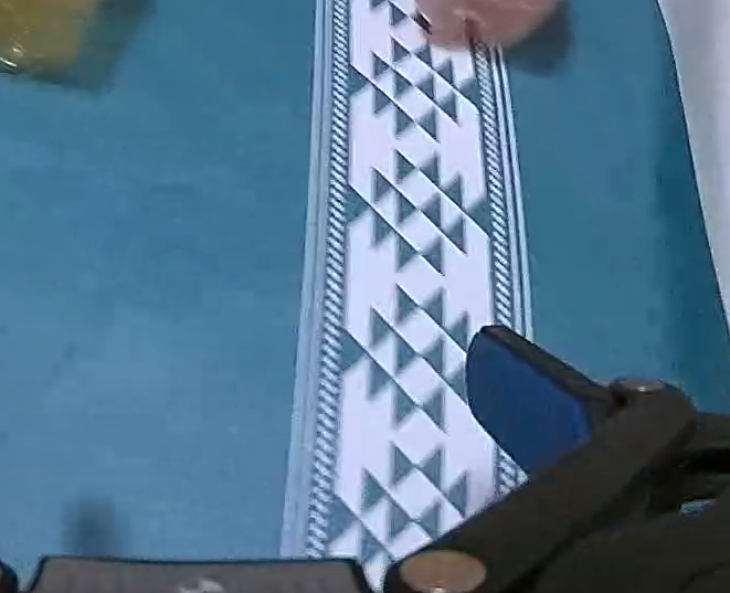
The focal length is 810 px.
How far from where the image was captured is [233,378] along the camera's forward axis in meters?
0.234

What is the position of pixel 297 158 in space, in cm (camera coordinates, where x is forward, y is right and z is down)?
(26.6, -2.2, -4.5)

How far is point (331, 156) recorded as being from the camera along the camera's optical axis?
26.8 centimetres

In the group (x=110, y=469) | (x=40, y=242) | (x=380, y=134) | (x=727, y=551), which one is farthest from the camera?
(x=380, y=134)

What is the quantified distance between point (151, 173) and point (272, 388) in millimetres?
81

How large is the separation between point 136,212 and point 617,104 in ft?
0.578

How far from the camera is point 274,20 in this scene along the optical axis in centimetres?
28.9

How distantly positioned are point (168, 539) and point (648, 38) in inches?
9.93

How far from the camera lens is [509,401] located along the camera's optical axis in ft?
0.428

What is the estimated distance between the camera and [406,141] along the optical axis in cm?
27.3

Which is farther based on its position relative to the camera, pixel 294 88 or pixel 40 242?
pixel 294 88

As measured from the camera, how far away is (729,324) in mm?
215

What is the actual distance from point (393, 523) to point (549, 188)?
0.398ft

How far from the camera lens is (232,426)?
8.99 inches

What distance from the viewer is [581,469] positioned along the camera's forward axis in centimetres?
8.0

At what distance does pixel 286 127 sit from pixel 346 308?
0.068m

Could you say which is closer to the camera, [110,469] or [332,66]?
[110,469]

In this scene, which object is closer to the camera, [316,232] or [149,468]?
[149,468]

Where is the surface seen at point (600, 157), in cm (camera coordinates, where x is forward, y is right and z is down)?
(28.0, 8.4, -4.6)

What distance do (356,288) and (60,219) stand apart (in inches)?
3.75

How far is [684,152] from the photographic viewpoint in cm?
28.1

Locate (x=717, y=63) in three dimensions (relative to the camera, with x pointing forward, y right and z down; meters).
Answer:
(0.250, 0.120, -0.071)

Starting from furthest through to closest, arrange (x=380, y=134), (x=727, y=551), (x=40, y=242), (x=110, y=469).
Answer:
(x=380, y=134)
(x=40, y=242)
(x=110, y=469)
(x=727, y=551)
